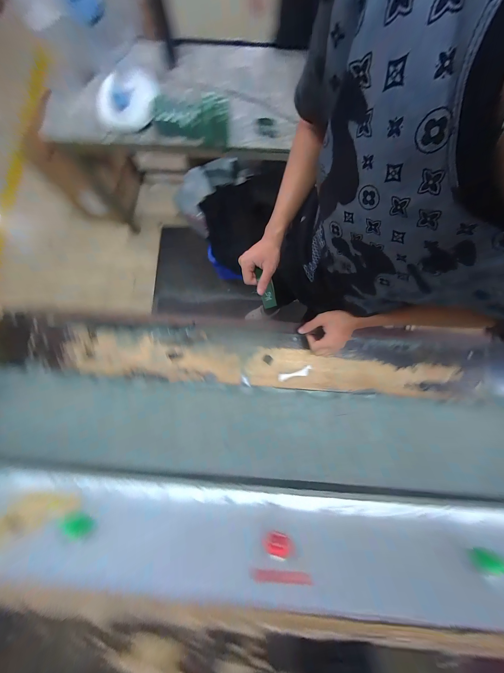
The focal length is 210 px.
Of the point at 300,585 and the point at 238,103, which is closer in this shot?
the point at 300,585

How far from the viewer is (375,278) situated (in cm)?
31.3

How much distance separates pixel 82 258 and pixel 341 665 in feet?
8.773

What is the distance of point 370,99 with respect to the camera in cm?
17.6

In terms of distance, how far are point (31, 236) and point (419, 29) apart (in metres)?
2.532

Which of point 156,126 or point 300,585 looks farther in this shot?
point 156,126

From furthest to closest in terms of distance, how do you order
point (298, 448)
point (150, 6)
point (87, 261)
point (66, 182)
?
point (87, 261)
point (66, 182)
point (150, 6)
point (298, 448)

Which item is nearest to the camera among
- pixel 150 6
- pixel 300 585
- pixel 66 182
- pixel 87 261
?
pixel 300 585

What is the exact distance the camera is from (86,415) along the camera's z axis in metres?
0.627

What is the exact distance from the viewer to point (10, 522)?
1.147ft

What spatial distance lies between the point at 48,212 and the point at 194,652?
2484mm

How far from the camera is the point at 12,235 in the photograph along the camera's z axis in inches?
64.89

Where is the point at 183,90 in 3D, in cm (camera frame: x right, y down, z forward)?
(-32.3, -115.8, 100.4)

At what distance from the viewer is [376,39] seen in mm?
152

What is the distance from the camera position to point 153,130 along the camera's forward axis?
0.951 m

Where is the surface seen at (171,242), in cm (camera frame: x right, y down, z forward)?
(-62.9, -73.4, 167.1)

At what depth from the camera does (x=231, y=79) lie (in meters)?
0.979

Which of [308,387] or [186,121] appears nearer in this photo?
[308,387]

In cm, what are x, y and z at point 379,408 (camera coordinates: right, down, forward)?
(32.9, 18.4, 54.7)

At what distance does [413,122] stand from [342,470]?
24.53 inches

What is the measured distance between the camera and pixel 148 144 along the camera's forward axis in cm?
98.0

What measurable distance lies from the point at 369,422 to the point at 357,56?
0.617 m

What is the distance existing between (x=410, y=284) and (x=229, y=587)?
45.8 centimetres
